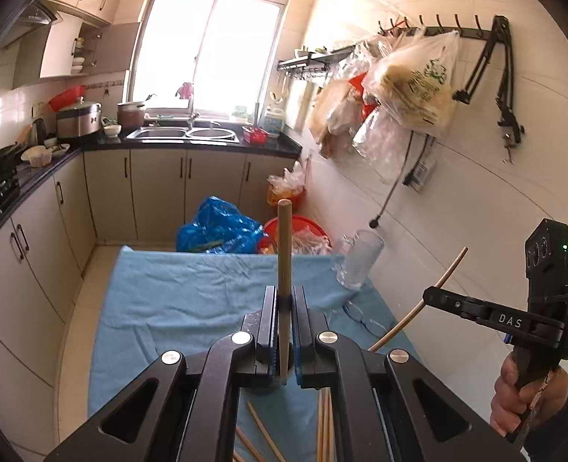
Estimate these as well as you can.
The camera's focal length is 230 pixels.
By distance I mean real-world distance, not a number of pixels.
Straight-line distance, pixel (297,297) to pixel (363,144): 69.0 cm.
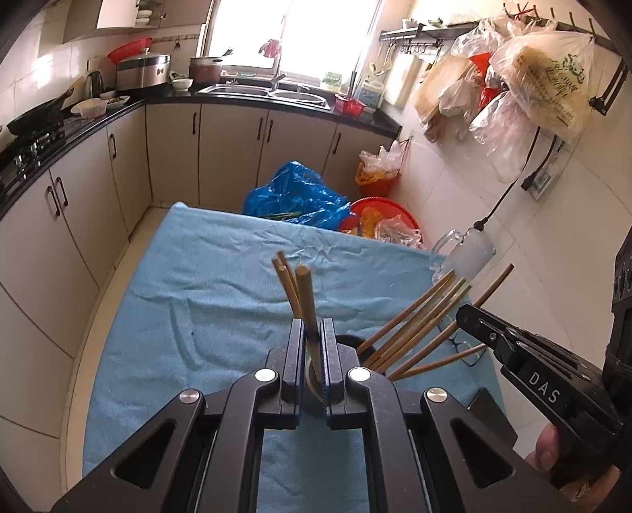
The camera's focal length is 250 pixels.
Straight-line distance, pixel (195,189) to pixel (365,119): 109.9 cm.
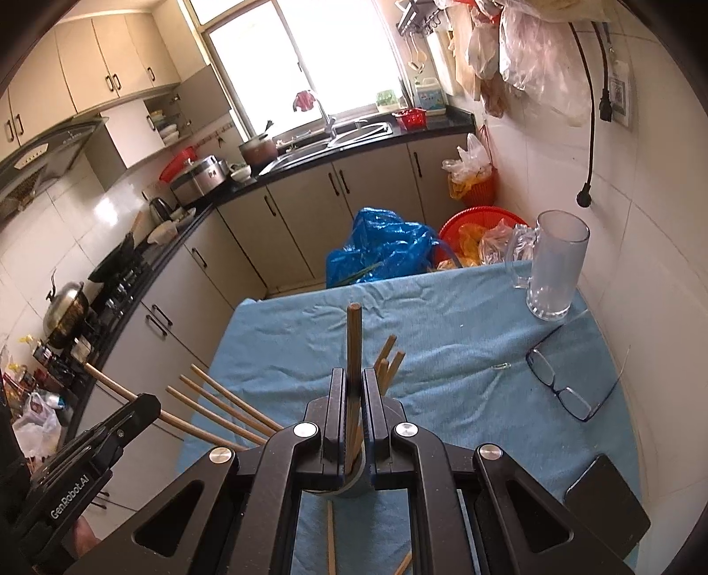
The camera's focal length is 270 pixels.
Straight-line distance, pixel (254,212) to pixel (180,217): 45.0 cm.
